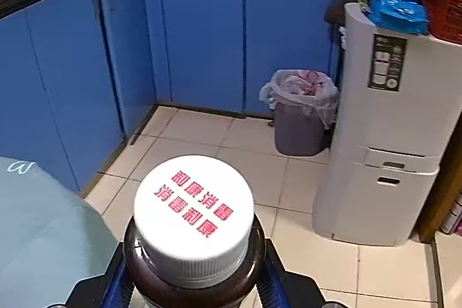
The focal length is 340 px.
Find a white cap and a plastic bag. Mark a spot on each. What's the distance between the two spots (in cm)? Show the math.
White cap: pixel (193, 205), depth ≈ 8.0 cm
Plastic bag: pixel (300, 87), depth ≈ 127.5 cm
Offset across the image ≈ 52.0 cm
Depth offset = 127.5 - 8.0 = 119.5 cm
Distance = sqrt(offset across the image^2 + depth offset^2) = sqrt(52.0^2 + 119.5^2) = 130.3 cm
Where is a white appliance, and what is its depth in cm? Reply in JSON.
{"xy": [404, 85], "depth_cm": 66.3}
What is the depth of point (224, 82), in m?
1.55
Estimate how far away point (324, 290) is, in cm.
89.6
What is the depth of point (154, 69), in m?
1.63
